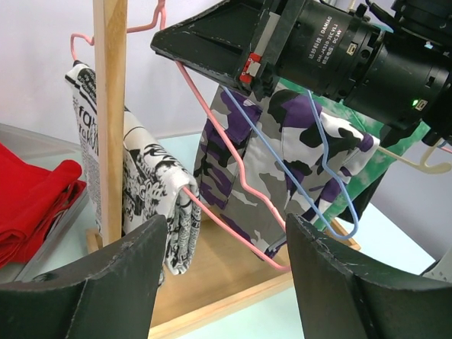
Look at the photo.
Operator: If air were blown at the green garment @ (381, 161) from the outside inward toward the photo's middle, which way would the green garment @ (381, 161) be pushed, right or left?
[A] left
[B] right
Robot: A
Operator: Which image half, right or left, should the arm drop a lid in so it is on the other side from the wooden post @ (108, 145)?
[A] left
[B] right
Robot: B
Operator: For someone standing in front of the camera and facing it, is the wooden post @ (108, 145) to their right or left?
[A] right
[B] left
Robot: A
